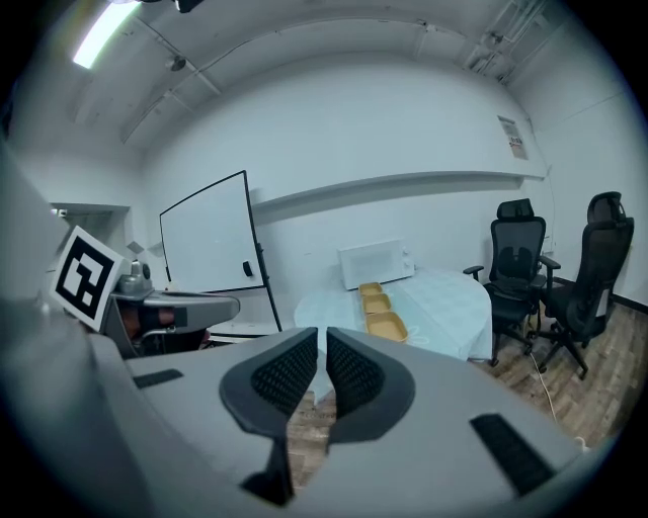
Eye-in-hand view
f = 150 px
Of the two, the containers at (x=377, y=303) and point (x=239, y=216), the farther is point (x=239, y=216).
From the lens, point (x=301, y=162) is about 42.6 in away.
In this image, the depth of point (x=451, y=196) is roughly 43.8 in.
